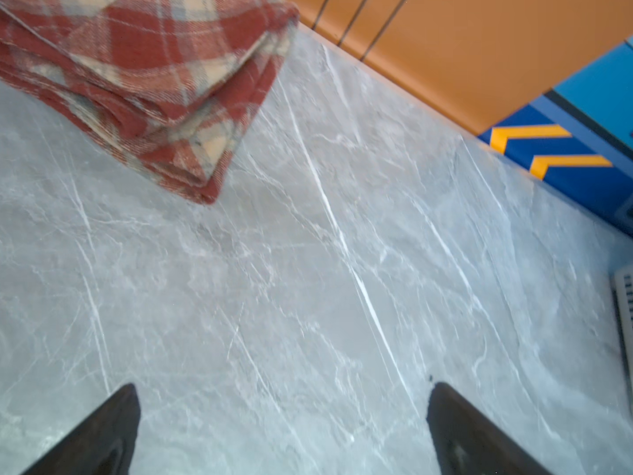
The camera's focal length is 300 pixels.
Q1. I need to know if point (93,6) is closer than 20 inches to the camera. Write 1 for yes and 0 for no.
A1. 1

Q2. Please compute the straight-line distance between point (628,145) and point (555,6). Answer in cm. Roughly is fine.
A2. The distance is about 22 centimetres.

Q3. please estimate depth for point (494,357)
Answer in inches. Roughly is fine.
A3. Depth: 13 inches.

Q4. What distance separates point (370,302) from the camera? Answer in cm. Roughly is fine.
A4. 29 centimetres or so.

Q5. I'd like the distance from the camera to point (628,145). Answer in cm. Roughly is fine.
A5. I'd estimate 42 centimetres.

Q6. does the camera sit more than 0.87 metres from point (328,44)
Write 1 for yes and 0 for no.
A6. 0

